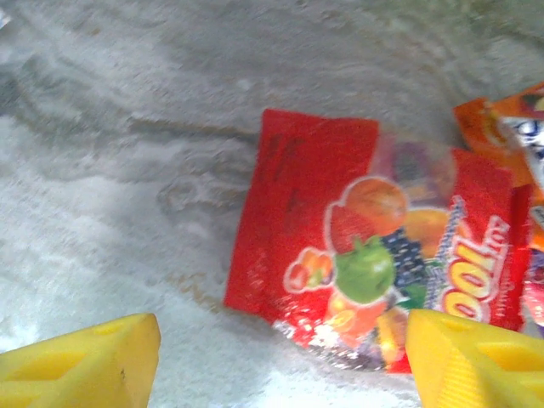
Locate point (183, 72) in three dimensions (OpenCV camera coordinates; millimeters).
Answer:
(-71, -100, 252)

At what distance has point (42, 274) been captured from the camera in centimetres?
22.7

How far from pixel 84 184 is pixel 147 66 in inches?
3.92

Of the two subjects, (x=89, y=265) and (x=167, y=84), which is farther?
(x=167, y=84)

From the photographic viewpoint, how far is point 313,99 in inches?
10.16

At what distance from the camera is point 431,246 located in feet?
0.622

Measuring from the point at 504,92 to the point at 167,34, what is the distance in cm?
27.6

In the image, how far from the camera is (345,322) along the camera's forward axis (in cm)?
18.5

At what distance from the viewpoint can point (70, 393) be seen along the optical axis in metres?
0.057

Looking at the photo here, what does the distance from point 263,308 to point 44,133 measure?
7.88 inches

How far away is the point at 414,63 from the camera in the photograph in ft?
0.882

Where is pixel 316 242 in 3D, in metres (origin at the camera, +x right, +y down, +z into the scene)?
(0.023, 0.021, 0.187)

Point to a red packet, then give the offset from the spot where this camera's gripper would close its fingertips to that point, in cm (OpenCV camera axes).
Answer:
(357, 246), offset (4.5, -1.1, 9.5)

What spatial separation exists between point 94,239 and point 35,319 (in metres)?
0.065

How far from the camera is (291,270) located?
0.610 feet

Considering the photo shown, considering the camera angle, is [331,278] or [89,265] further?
[89,265]

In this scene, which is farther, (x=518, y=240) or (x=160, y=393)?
(x=160, y=393)

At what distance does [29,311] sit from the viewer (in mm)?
223
